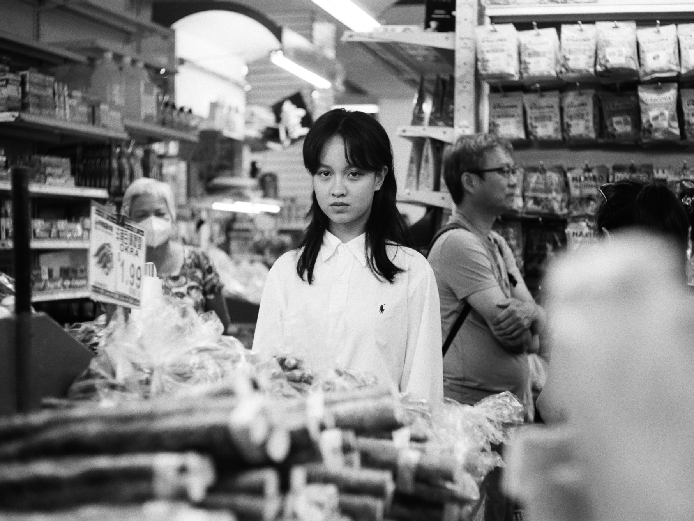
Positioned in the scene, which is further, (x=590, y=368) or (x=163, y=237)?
(x=163, y=237)

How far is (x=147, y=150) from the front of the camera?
548 cm

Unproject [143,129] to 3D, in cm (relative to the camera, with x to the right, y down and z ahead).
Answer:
(-141, -91, 544)

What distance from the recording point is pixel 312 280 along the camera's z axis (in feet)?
7.25

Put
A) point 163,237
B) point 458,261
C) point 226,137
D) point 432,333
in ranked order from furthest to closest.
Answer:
point 226,137, point 163,237, point 458,261, point 432,333

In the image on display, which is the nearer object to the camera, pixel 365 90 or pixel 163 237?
pixel 163 237

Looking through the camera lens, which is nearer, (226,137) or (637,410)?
(637,410)

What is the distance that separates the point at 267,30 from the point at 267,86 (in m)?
1.59

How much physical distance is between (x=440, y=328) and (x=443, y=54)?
2265 mm

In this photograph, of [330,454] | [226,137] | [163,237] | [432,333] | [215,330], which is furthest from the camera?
[226,137]

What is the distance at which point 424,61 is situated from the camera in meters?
4.26

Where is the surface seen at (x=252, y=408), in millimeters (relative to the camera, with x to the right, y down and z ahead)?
(-111, 174, 923)

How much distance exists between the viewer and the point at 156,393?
132 cm

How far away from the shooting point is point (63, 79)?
206 inches

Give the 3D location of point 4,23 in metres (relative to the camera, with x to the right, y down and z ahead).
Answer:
(-2.29, -1.59, 5.28)

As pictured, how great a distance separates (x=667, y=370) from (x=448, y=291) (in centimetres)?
194

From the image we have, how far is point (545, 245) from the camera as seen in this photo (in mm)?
4059

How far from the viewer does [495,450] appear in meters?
2.73

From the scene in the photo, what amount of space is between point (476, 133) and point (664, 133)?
90 cm

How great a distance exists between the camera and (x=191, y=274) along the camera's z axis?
3683mm

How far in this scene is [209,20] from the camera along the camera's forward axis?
919cm

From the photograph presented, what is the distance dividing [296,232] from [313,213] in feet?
25.4

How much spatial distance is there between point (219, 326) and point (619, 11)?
9.77 ft
